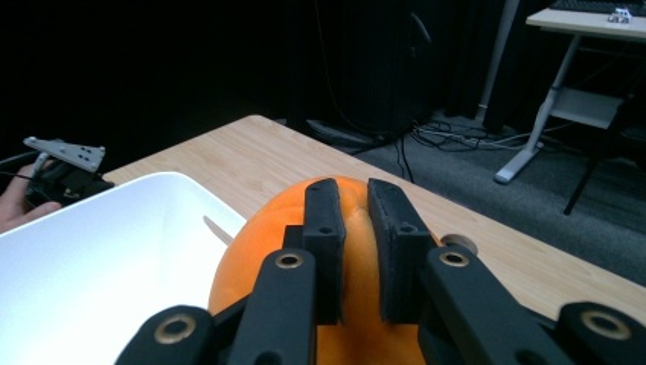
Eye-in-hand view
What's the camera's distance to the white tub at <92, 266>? Approx. 0.32 meters
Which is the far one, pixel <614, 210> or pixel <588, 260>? Pixel <614, 210>
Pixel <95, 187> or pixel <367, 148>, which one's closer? Pixel <95, 187>
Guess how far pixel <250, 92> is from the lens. Approx. 1.72 meters
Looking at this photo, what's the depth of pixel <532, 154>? Approx. 1.80 meters
